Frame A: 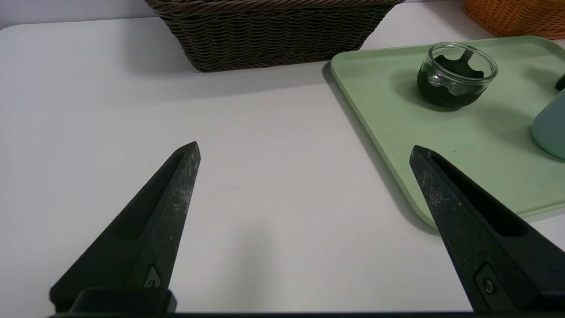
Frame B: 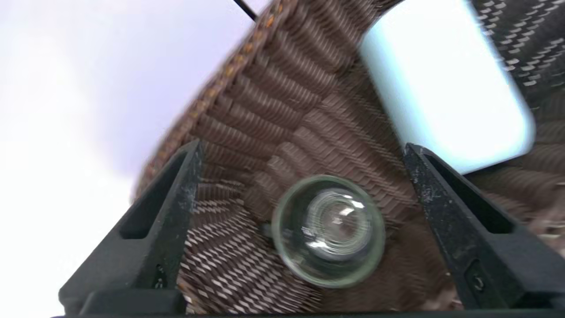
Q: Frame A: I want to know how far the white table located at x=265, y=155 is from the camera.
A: 11.3 in
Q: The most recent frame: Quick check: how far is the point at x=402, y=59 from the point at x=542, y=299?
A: 5.6 in
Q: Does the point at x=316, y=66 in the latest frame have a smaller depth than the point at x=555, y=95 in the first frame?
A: yes
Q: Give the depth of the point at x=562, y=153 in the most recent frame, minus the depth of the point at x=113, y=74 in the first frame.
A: -8.3 in
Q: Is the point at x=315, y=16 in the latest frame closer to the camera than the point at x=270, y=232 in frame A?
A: yes
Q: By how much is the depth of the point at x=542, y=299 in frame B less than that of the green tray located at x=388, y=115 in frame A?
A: 10.5 in
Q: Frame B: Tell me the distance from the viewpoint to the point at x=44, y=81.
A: 8.0 in
